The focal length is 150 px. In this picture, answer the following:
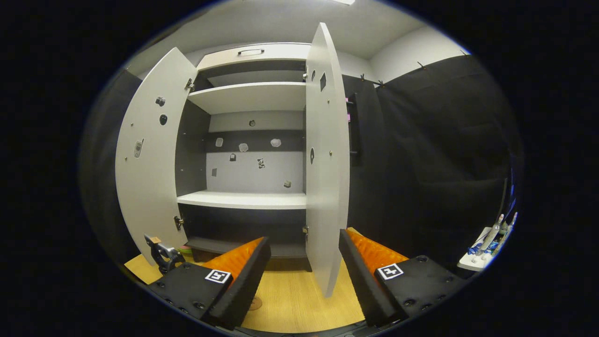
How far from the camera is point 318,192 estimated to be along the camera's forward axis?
1.012ft

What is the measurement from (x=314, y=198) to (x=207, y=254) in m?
0.58

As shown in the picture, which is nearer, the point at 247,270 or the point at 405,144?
the point at 247,270

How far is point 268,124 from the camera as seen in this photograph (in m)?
0.73

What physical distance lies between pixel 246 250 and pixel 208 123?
80.1 cm

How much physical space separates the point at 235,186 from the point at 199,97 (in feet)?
1.73

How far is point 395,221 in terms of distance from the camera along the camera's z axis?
0.92 meters

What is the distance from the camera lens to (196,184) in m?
0.59

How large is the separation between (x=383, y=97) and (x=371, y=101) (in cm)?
17.4

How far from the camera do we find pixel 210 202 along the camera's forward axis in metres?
0.44

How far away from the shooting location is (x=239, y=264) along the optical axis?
0.08 meters

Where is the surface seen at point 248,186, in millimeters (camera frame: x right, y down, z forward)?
(-266, 86, 735)

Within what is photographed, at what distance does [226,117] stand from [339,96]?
0.71 metres

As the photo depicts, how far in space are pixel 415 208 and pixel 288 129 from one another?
1.01 metres

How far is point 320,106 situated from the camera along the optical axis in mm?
285

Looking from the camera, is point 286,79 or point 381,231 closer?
point 286,79

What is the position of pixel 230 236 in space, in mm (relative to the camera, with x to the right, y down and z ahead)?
(-307, 320, 550)

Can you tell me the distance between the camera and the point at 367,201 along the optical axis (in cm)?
99.0

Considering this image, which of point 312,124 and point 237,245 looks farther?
point 237,245

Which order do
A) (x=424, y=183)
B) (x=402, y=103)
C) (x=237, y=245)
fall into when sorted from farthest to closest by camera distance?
(x=402, y=103)
(x=424, y=183)
(x=237, y=245)

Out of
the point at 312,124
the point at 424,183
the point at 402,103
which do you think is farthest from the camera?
the point at 402,103

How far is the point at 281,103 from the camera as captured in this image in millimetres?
620

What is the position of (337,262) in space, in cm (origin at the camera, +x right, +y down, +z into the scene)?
(6.2, 17.2, 20.2)
